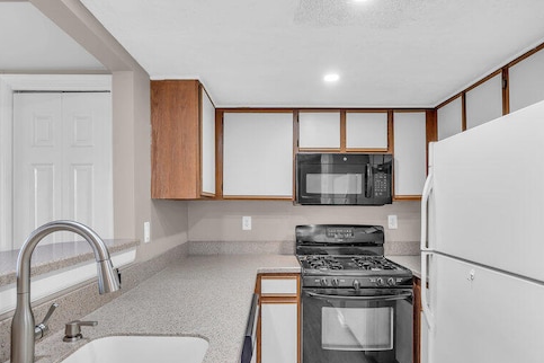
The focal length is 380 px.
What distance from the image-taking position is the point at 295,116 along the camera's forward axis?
3.14m

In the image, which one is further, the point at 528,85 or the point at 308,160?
the point at 308,160

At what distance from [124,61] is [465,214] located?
1797 mm

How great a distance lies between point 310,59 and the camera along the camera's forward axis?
2139 mm

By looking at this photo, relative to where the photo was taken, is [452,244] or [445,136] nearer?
[452,244]

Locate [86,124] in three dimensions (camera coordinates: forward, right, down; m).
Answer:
(2.61, -1.27, -0.38)

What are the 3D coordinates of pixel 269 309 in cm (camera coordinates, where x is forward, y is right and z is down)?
(266, -2, 91)

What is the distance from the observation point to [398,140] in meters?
3.14

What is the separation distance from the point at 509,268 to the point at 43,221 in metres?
2.67

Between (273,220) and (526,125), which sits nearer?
(526,125)

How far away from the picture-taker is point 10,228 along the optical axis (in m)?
2.48

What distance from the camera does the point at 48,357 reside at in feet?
3.44

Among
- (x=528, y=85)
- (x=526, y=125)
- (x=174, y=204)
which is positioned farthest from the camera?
(x=174, y=204)

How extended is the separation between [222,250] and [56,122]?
1610mm

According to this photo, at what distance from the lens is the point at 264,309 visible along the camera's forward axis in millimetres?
2653

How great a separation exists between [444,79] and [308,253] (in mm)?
1644

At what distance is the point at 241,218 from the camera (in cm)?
336

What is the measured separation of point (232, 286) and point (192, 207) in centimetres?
146

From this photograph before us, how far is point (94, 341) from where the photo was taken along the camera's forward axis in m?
1.22

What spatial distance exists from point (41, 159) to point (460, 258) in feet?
8.47

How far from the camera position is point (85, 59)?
8.00ft

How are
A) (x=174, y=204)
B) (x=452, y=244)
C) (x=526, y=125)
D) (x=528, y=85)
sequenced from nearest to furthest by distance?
1. (x=526, y=125)
2. (x=452, y=244)
3. (x=528, y=85)
4. (x=174, y=204)

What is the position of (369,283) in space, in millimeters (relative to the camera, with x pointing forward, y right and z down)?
(2559, 665, 696)
